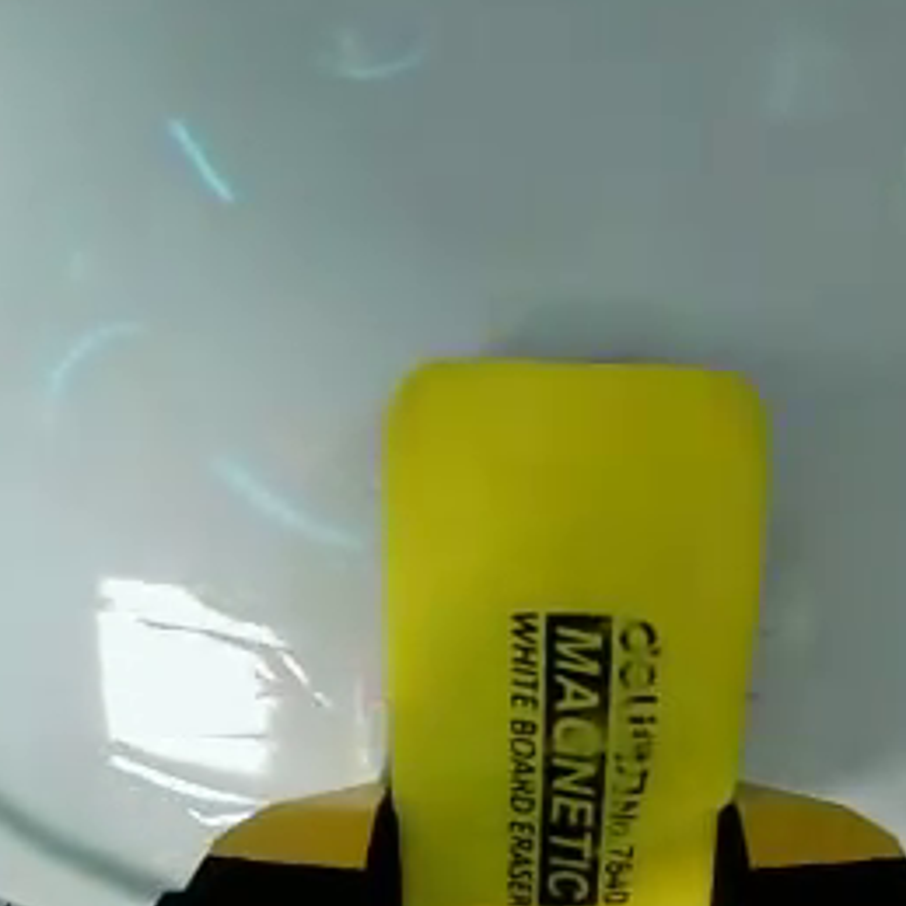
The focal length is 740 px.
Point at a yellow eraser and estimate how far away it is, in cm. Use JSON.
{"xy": [571, 508], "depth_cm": 8.8}
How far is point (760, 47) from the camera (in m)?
0.117
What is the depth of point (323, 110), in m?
0.115
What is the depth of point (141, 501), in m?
0.116
